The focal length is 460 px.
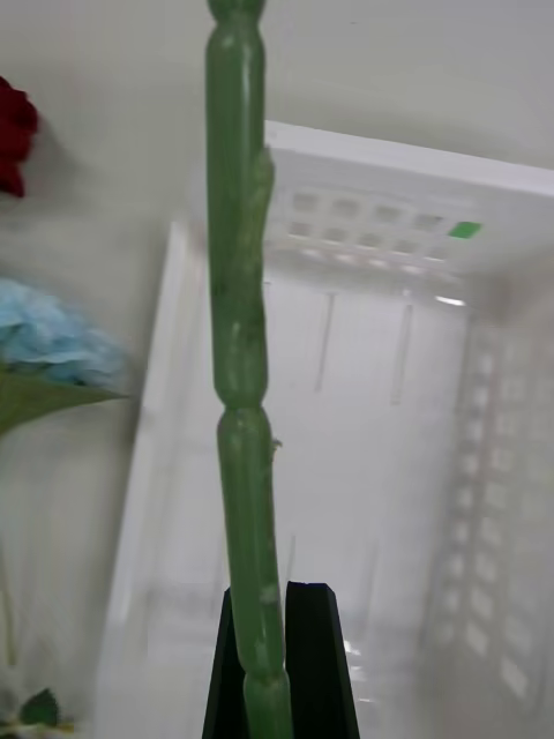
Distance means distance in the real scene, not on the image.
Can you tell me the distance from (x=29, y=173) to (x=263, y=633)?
382 mm

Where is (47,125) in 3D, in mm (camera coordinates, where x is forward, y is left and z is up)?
(348, 173, 190)

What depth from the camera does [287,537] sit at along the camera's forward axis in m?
0.332

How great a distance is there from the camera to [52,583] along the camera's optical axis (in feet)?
1.112

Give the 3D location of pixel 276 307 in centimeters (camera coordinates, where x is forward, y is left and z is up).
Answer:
(33.7, -0.4, 4.7)

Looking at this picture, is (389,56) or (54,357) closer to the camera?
(54,357)

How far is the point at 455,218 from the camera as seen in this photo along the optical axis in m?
0.260

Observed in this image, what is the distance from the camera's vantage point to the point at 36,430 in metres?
0.342

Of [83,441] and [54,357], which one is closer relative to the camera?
[54,357]

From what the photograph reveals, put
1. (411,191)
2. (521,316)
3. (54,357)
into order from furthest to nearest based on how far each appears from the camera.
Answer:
(521,316)
(54,357)
(411,191)

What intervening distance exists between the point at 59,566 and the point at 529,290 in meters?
0.396

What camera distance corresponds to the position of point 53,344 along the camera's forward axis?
28.5 centimetres

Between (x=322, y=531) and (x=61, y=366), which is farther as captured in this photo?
(x=322, y=531)

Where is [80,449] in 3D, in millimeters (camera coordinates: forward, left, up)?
(342, 144, -59)

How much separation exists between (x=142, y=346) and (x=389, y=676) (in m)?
0.303

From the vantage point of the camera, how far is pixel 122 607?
300 mm

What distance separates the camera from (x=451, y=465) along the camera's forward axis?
333mm

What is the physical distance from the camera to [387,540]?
33.1 cm

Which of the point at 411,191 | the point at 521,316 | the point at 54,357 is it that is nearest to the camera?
the point at 411,191

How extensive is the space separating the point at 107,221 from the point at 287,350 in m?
0.170

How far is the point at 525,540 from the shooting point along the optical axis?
282mm

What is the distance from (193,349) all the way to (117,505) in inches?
5.16

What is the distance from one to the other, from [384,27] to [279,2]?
0.084 meters
